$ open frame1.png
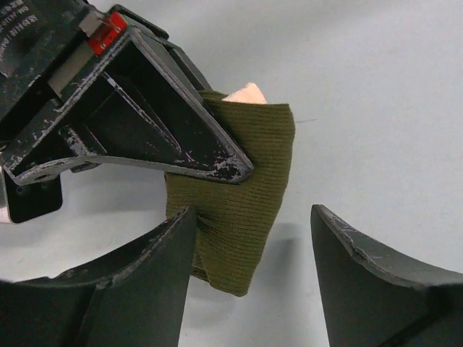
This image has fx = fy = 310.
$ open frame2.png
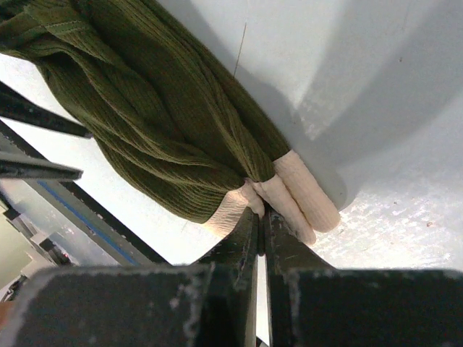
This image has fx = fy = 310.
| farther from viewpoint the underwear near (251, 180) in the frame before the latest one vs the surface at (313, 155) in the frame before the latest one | The surface at (313, 155) in the frame before the latest one |
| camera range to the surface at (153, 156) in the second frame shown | 13.6cm |
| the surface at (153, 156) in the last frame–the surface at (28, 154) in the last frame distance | 33.0cm |
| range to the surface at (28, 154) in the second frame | 39.3cm |
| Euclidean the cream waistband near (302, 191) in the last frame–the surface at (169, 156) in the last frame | 5.5cm |
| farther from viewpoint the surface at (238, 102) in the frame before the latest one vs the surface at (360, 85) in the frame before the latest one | The surface at (360, 85) in the frame before the latest one |
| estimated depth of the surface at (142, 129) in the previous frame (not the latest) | 14.9cm |
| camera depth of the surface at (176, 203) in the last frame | 14.8cm |
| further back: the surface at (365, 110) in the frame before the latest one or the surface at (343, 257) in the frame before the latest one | The surface at (365, 110) in the frame before the latest one |
